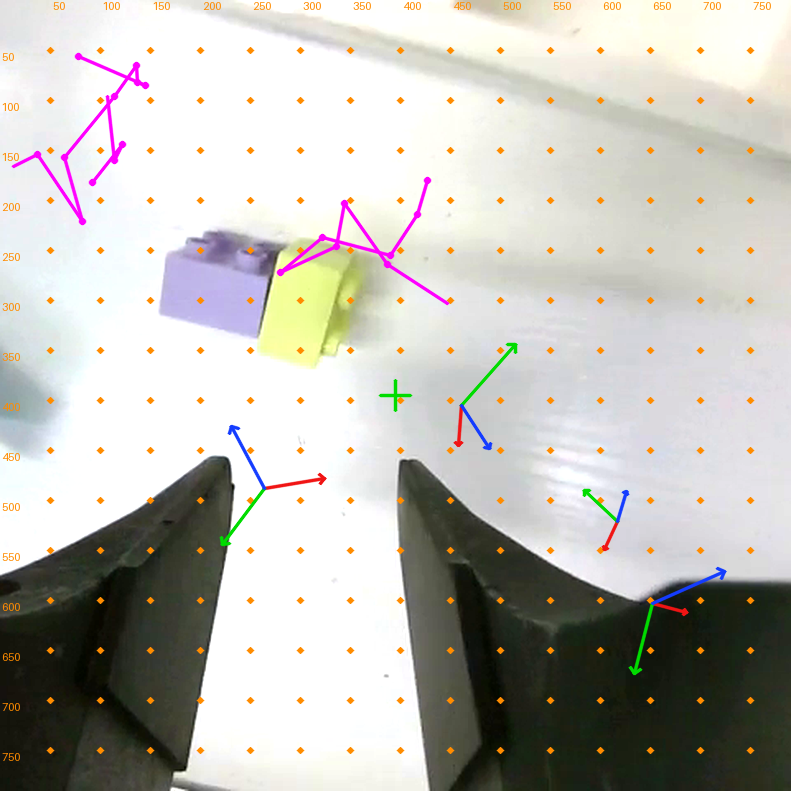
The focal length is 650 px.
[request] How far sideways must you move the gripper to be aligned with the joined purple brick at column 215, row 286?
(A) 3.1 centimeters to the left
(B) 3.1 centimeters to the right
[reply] A
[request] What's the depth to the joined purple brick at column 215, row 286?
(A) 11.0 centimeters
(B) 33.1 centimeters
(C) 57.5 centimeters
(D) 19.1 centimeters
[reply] D
